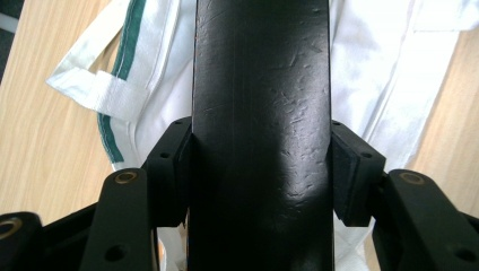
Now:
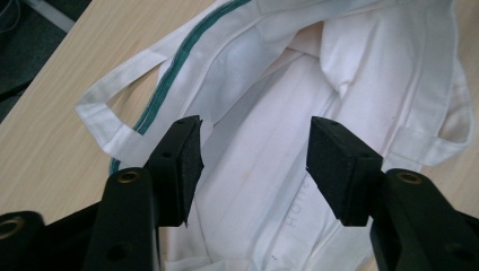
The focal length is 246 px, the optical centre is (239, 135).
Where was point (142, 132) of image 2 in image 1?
[124, 77]
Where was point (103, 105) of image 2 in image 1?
[75, 69]
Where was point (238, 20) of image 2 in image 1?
out of view
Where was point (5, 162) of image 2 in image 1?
[4, 170]
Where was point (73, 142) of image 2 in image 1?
[66, 131]
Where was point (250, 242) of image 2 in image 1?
hidden
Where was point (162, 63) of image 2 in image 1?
hidden
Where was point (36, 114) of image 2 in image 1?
[18, 113]
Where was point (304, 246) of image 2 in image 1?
hidden
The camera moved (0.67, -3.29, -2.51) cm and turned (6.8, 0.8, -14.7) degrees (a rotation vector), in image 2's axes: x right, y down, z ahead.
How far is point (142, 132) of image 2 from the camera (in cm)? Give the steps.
Same point in image 1: (124, 77)
Lens distortion: small
Corrected for the turn = (124, 77) rotated by (-6.8, -0.8, 14.7) degrees = (137, 80)
Shift in y = 80 − 132 = -52 px
Pixels from centre = 80 − 135 = -55 px
Depth = (focal length × move down − pixels from centre × move ahead) ÷ shift = (246 × (-3.29) − (-55) × (-2.51)) ÷ (-52) = (-809.34 − 138.05) ÷ (-52) = -947.39 ÷ (-52) = 18.2 cm
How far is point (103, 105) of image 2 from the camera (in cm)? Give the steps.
Same point in image 1: (75, 69)
Lens distortion: small
Corrected for the turn = (75, 69) rotated by (-6.8, -0.8, 14.7) degrees = (94, 60)
Shift in y = 60 − 105 = -45 px
Pixels from centre = 60 − 135 = -75 px
Depth = (focal length × move down − pixels from centre × move ahead) ÷ shift = (246 × (-3.29) − (-75) × (-2.51)) ÷ (-45) = (-809.34 − 188.25) ÷ (-45) = -997.59 ÷ (-45) = 22.2 cm
